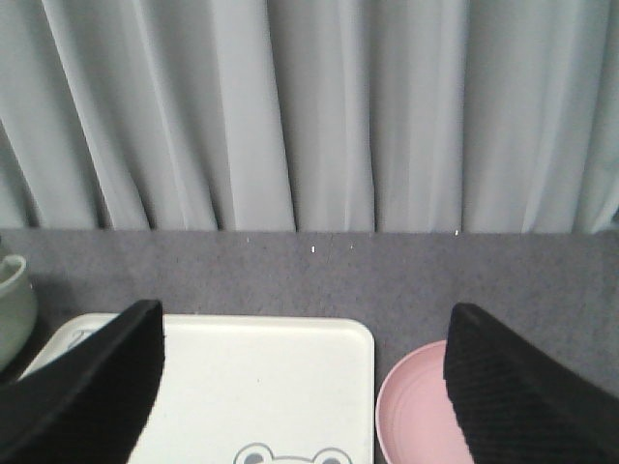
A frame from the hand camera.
Aligning the claw with the pink plate in the gripper frame takes ten centimetres right and twenty-seven centimetres down.
From the lens, the pink plate is about forty-five centimetres away.
